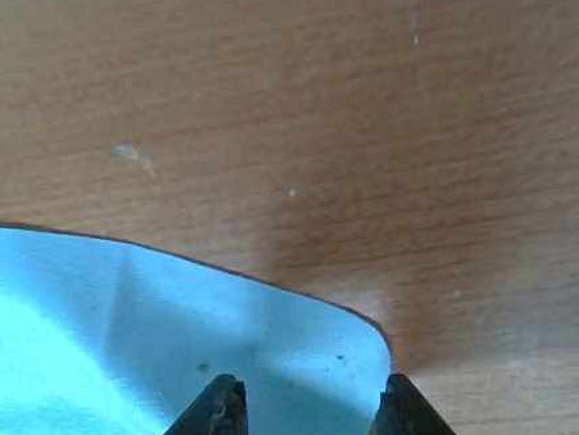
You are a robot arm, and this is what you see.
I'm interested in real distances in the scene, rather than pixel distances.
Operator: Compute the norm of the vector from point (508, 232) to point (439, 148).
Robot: 19 millimeters.
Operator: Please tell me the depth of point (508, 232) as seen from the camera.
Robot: 88 millimeters.
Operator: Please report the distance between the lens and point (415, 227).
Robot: 91 millimeters.
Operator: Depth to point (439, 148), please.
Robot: 86 millimeters.
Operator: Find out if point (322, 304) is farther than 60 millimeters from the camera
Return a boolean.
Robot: True
